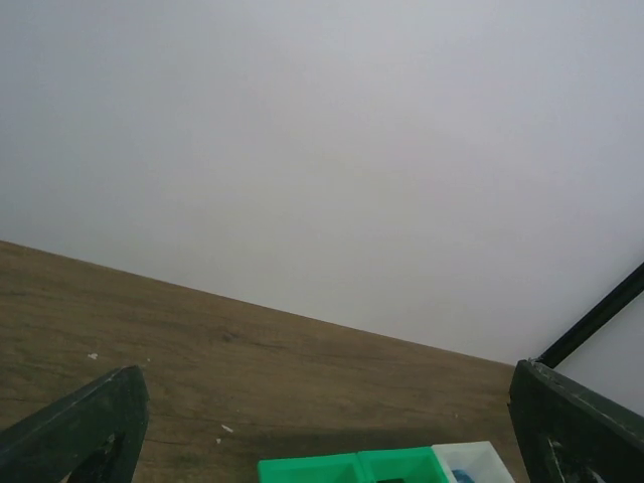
> Ranking the point at (236, 318) and the point at (14, 138) by distance from the camera, which comes out farther?
point at (236, 318)
> Who's farther from the camera here, the point at (110, 77) or the point at (194, 328)?
point at (194, 328)
> distance camera the point at (259, 100)
(Unit: cm)
50.2
> Taking 24 centimeters as the threshold, is the point at (201, 347) beyond it from the camera? Reply YES or NO.
YES
> If I drew a straight line from the point at (110, 77) to the point at (236, 318), how long would it be? (Unit: cm)
37.8
> How far is the point at (481, 71) from me, looking through this camera? (Unit: cm)
53.5
> Estimate how far the point at (201, 347) lies from the point at (14, 138) in the physical scene. (Unit: cm)
35.1
